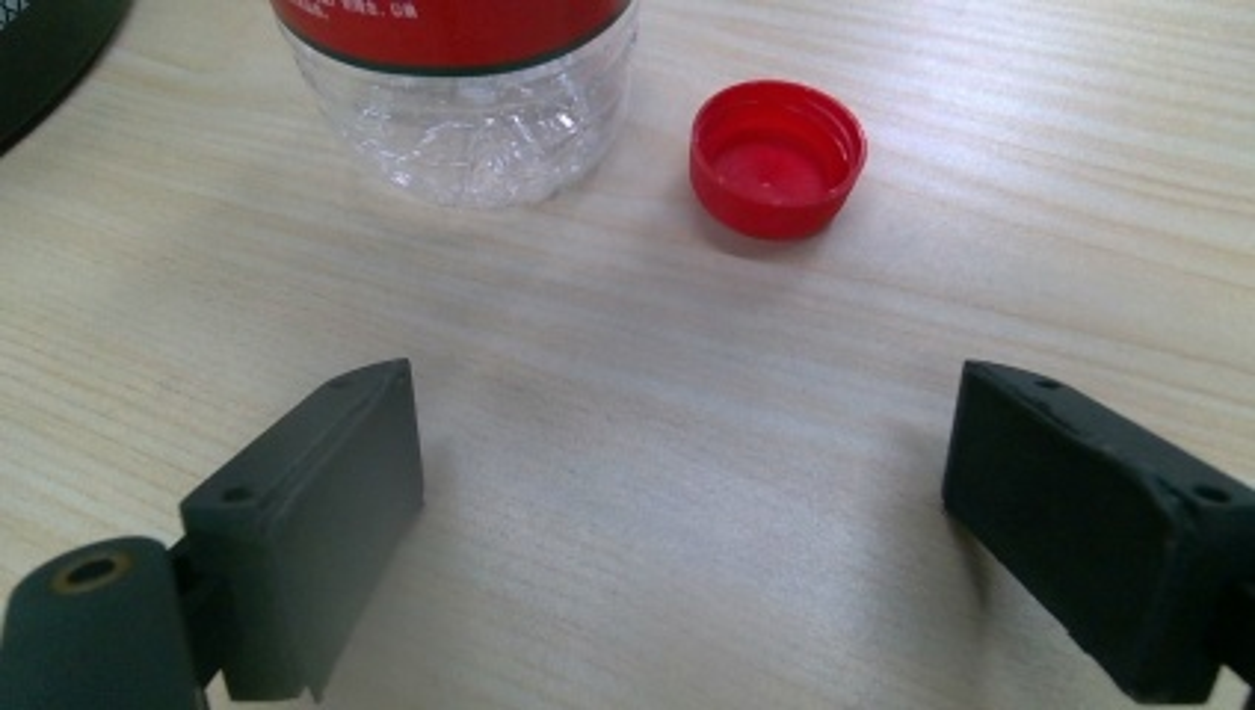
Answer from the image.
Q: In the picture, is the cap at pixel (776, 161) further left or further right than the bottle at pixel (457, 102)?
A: right
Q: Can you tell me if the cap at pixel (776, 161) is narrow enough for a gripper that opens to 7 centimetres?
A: yep
